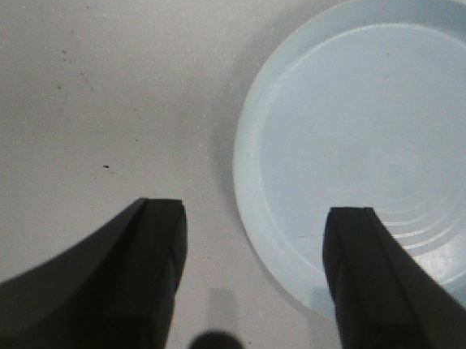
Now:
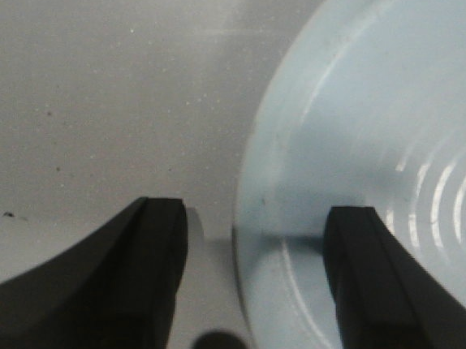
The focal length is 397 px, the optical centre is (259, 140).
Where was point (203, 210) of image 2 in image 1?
[218, 167]
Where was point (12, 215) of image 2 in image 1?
[112, 171]
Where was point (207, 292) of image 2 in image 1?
[220, 217]
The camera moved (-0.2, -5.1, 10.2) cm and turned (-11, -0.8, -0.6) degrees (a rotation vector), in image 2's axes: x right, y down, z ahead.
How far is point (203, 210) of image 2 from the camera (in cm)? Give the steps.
Match in image 1: (218, 167)
Lens distortion: small
Without the rotation = (218, 167) rotated by (11, 0.8, 0.6) degrees = (224, 90)
Parallax in y = 90 - 210 = -120 px
Pixels from centre = 90 - 140 = -50 px
Depth = (focal length * move down - pixels from centre * move ahead) / parallax = (397 * (-5.1) - (-50) * 10.2) / (-120) = (-2024.7 - (-510)) / (-120) = -1514.7 / (-120) = 12.6 cm
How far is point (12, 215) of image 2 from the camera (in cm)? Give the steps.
Match in image 1: (112, 171)
Lens distortion: small
Without the rotation = (112, 171) rotated by (11, 0.8, 0.6) degrees = (118, 93)
Parallax in y = 93 - 215 = -122 px
Pixels from centre = 93 - 140 = -47 px
Depth = (focal length * move down - pixels from centre * move ahead) / parallax = (397 * (-5.1) - (-47) * 10.2) / (-122) = (-2024.7 - (-479.4)) / (-122) = -1545.3 / (-122) = 12.7 cm
